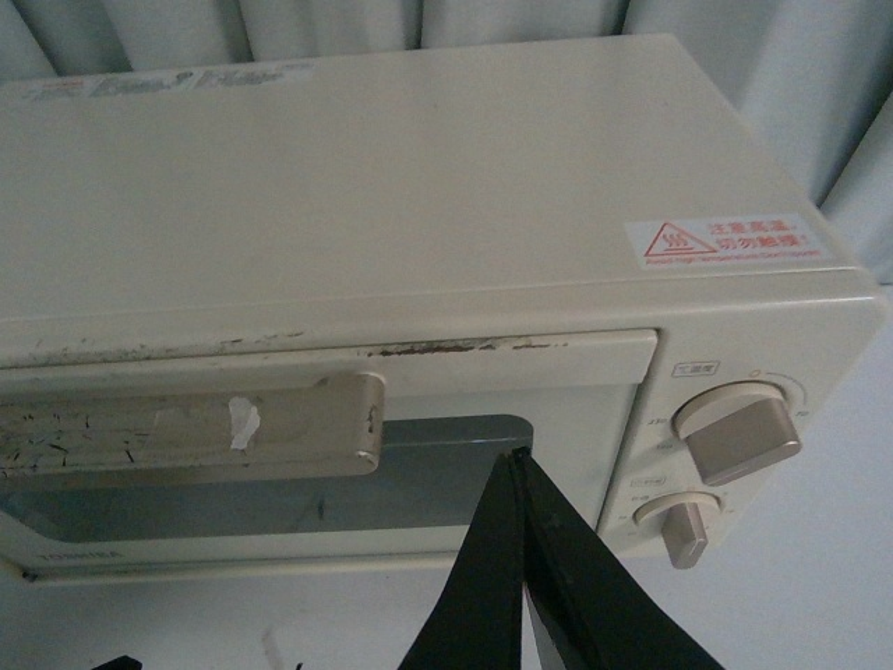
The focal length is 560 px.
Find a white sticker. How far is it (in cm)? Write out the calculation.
Pixel: (726, 242)
Opposite edges: (634, 244), (817, 238)
Size in pixels = sqrt((817 - 634)^2 + (244 - 238)^2) = 183 px
Actual size: about 5.3 cm
Depth = focal length * actual size / size in pixels = 560 * 5.3 / 183 = 16.2 cm
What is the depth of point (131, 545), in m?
0.26
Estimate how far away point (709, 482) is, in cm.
17.2
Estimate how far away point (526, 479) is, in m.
0.09
